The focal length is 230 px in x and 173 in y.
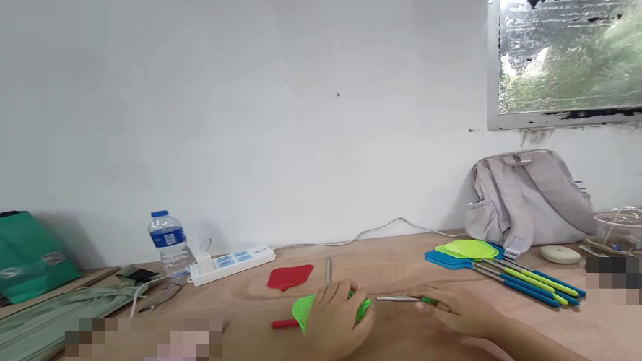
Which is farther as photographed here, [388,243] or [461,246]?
[388,243]

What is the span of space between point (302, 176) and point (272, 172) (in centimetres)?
8.8

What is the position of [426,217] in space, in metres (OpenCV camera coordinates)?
(0.349, 0.165, 0.710)

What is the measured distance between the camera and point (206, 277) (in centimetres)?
63.3

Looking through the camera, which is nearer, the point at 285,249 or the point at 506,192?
the point at 506,192

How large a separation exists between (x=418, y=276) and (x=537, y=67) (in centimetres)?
919.2

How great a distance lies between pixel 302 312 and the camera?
0.346m

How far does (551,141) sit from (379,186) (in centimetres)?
64.1

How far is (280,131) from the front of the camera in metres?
0.713

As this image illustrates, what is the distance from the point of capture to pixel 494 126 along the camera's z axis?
690 mm

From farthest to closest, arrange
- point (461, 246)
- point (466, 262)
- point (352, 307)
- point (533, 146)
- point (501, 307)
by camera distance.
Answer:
point (533, 146)
point (461, 246)
point (466, 262)
point (501, 307)
point (352, 307)

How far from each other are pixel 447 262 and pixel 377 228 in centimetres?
26.3

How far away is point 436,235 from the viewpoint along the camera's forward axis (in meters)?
0.681

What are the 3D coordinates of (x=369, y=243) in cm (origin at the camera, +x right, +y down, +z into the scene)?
(15.5, 26.4, 70.2)

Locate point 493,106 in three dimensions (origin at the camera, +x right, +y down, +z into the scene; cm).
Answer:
(55.7, -32.2, 67.0)

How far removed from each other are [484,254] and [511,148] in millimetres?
487

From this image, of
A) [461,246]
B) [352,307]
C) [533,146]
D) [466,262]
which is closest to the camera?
[352,307]

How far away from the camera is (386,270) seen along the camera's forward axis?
0.528 m

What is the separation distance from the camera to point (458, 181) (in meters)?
0.696

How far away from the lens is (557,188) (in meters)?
0.530

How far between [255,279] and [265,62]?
741mm

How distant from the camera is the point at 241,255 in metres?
0.709
